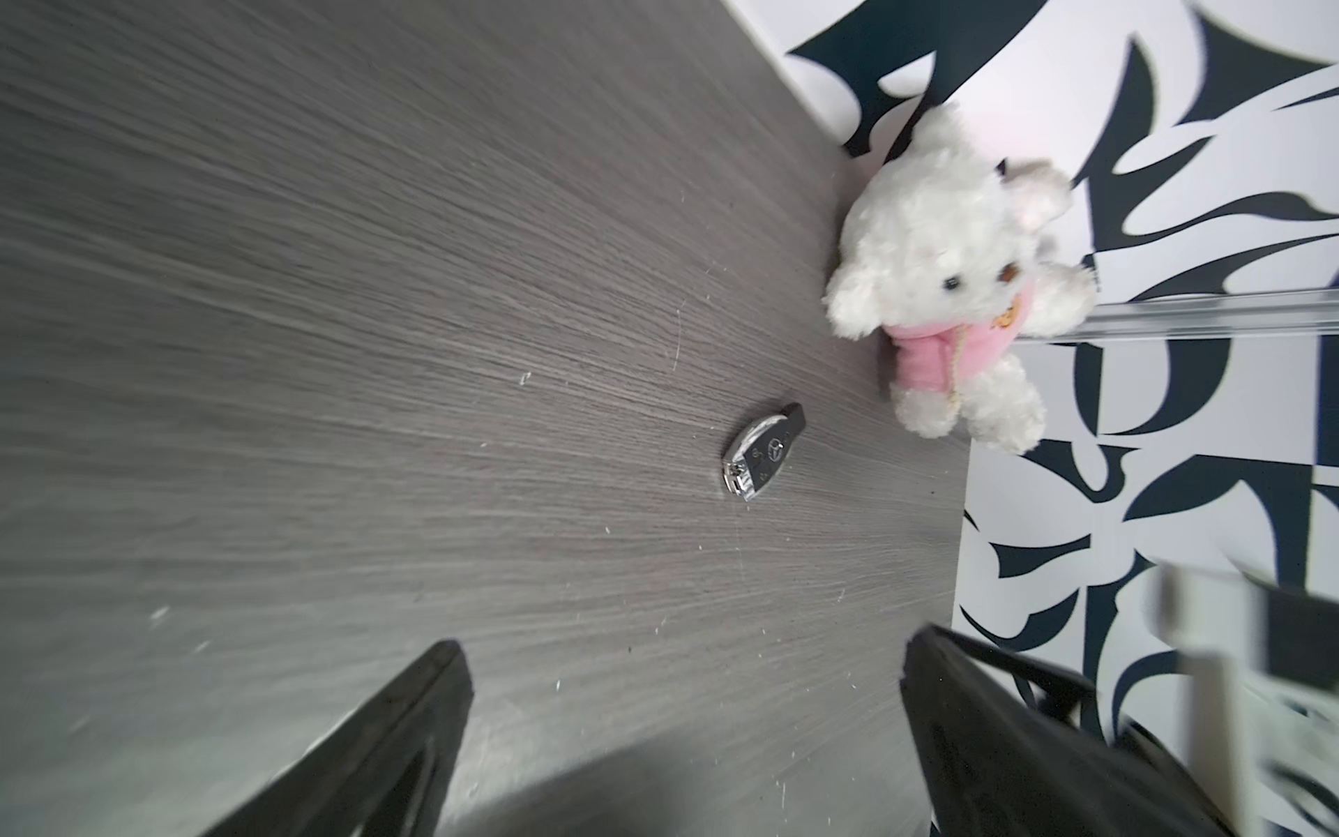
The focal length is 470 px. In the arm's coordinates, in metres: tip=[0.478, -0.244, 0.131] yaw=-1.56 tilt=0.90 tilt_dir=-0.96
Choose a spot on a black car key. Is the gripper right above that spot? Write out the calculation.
Black car key: at (760, 448)
Where the gripper would land: (463, 547)
Offset right in the picture: about 0.174 m
Offset up in the picture: about 0.022 m
Picture right, in the arm's axes = (cos(yaw), sin(yaw)) = (cos(-1.56), sin(-1.56)) = (0.011, -1.000)
Picture up, in the arm's axes = (-sin(yaw), cos(yaw)) = (1.000, 0.011)
Move = offset right * picture right + offset up * picture up = 0.174 * (0.011, -1.000) + 0.022 * (1.000, 0.011) = (0.024, -0.174) m
New position = tip + move = (0.478, -0.244) + (0.024, -0.174) = (0.502, -0.418) m
Distance to move = sqrt(0.024^2 + (-0.174)^2) = 0.176 m
Lined up (within 0.02 m)? 0.176 >= 0.02, so no
